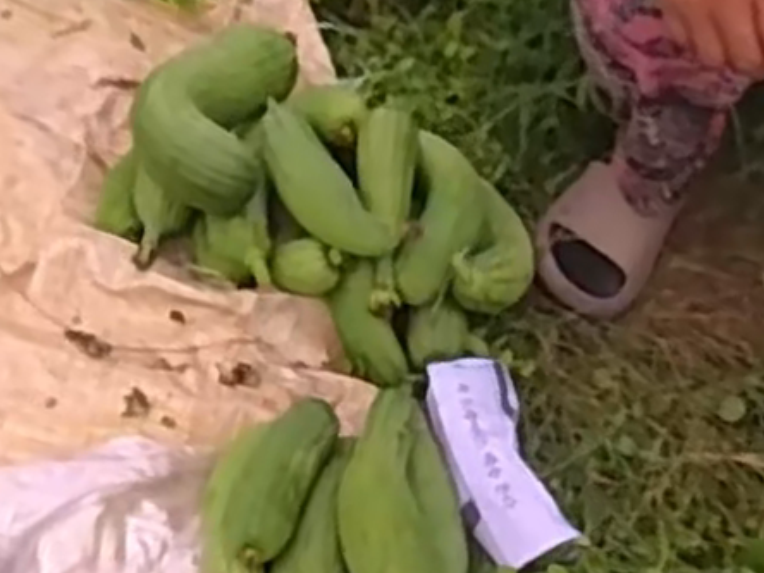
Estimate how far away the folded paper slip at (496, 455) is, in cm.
93.0
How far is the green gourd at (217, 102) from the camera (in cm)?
98.1
